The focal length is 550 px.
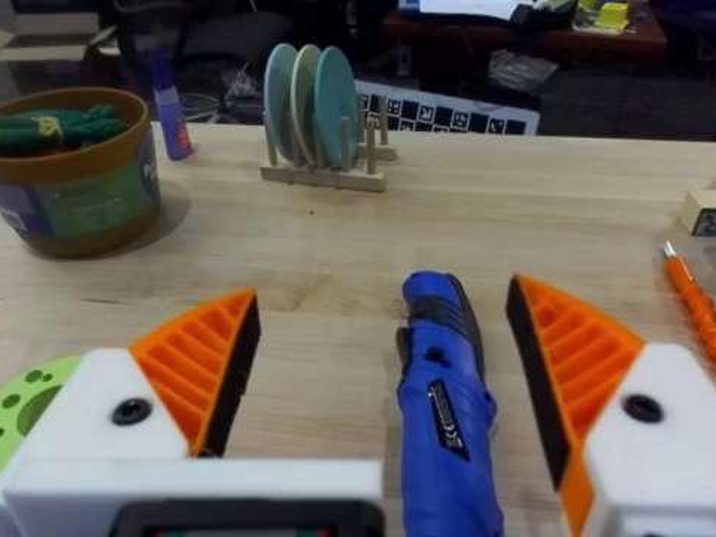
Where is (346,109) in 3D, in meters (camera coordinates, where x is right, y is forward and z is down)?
(-0.011, 0.526, -0.154)

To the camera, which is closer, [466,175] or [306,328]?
[306,328]

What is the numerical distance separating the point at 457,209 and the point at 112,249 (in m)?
0.31

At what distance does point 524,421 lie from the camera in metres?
0.33

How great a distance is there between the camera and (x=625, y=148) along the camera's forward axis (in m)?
0.60

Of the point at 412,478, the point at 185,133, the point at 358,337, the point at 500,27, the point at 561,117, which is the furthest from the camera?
the point at 561,117

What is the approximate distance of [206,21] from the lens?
2.15 meters

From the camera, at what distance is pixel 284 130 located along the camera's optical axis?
1.685ft

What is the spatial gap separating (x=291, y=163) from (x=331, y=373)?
0.848 feet

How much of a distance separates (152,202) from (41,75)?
3.02 m

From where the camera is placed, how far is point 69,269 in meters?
0.45

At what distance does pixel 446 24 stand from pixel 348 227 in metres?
1.05

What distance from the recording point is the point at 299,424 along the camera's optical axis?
334 mm

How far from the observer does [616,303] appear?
41.2cm

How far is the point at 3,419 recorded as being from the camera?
1.041ft

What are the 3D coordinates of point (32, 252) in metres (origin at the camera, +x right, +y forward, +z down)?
(-0.277, 0.470, -0.013)

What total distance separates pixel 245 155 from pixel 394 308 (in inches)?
11.22

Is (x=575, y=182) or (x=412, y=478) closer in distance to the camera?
(x=412, y=478)

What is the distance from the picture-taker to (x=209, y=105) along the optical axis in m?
2.91

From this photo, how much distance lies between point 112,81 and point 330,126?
9.723 feet

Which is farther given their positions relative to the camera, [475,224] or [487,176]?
[487,176]

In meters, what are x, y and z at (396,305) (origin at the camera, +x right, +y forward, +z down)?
(0.029, 0.414, 0.028)

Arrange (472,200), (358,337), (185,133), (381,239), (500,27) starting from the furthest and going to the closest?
(500,27)
(185,133)
(472,200)
(381,239)
(358,337)
